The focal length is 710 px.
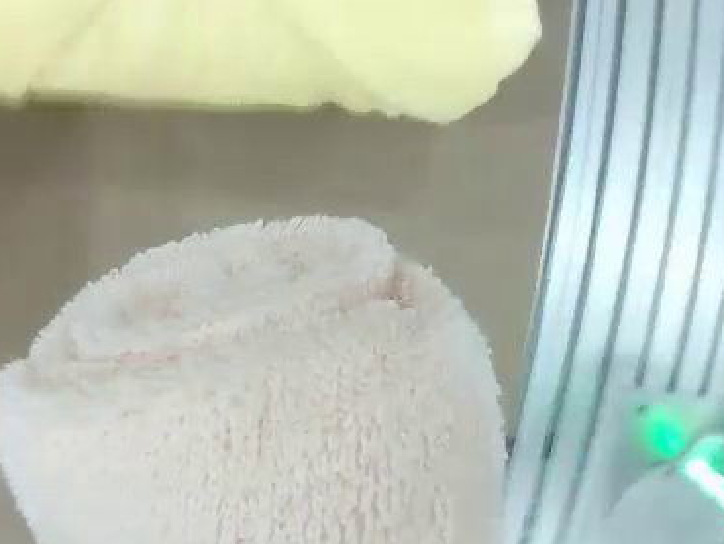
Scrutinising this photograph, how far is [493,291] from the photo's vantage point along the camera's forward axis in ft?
1.11

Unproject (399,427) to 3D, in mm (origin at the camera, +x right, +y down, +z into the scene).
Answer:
(5, 18, 83)

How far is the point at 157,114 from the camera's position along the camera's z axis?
31.5 centimetres

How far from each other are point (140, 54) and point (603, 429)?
416 mm

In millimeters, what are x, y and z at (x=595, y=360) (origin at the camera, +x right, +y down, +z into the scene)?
(171, 61, 498)

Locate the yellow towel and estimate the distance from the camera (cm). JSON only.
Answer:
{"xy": [238, 8], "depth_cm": 24.4}

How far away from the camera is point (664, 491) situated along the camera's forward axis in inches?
19.24

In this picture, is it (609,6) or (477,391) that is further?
(609,6)

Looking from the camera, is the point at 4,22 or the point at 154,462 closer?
the point at 154,462

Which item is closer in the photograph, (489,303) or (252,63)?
(252,63)

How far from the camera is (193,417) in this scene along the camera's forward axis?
0.08m

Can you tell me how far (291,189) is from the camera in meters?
0.32

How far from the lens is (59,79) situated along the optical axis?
262mm

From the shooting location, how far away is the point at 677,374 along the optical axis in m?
0.50

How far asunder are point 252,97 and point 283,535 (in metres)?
0.22

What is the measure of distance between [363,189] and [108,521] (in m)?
0.26

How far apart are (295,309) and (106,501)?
34mm

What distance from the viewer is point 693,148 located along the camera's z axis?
18.76 inches
